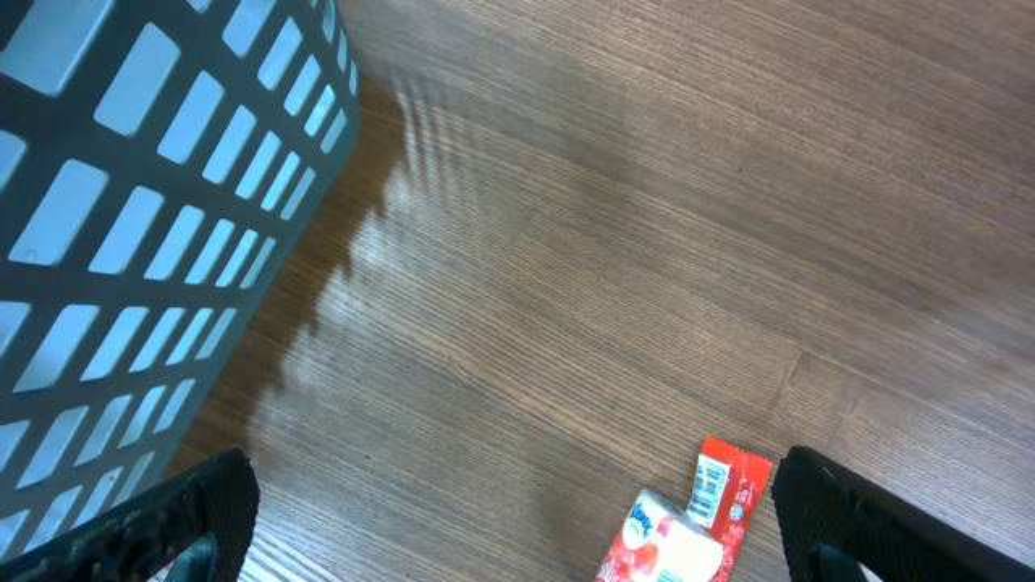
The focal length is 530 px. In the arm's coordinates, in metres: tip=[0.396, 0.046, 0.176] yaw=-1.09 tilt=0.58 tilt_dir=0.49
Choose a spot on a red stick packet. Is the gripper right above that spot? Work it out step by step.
Red stick packet: at (731, 479)
Going straight down, the gripper lands at: (519, 399)
Error right in the picture ≈ 0.109 m
Error up in the picture ≈ -0.040 m
Picture right, in the arm's axes = (cos(yaw), sin(yaw)) = (cos(-1.09), sin(-1.09)) = (0.462, -0.887)
Picture up, in the arm's axes = (-sin(yaw), cos(yaw)) = (0.887, 0.462)
Move = error right * picture right + error up * picture up = 0.109 * (0.462, -0.887) + (-0.040) * (0.887, 0.462) = (0.015, -0.115) m
Target = tip + move = (0.396, 0.046) + (0.015, -0.115) = (0.411, -0.069) m
Distance to move = sqrt(0.015^2 + (-0.115)^2) = 0.116 m
Lined up (within 0.02 m)? 0.116 >= 0.02, so no
